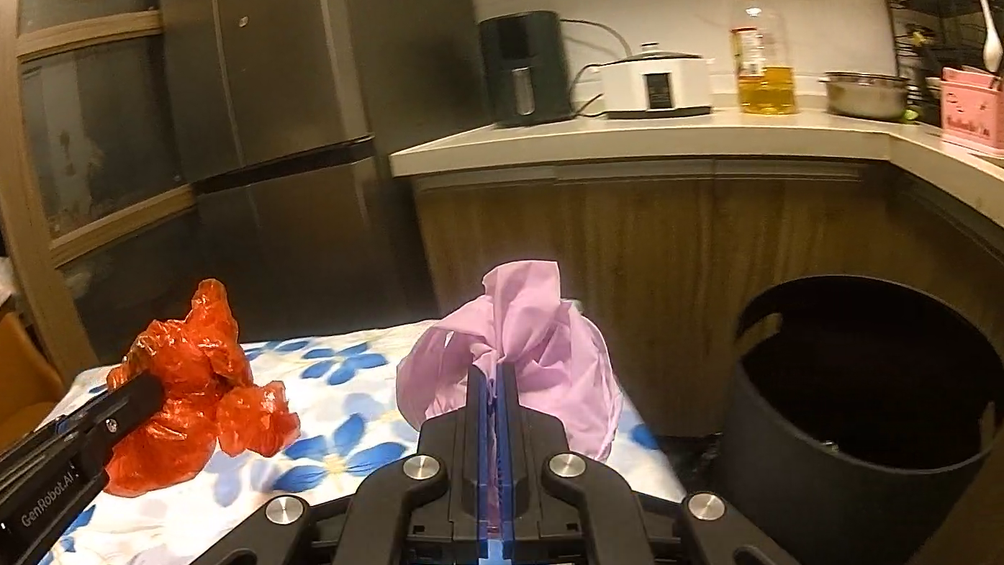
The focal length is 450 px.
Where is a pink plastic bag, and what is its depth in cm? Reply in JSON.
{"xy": [528, 347], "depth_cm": 12.9}
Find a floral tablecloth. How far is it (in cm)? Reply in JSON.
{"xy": [350, 433], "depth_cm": 33.0}
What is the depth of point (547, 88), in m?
1.054
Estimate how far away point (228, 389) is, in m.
0.171
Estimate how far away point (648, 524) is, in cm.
7.2
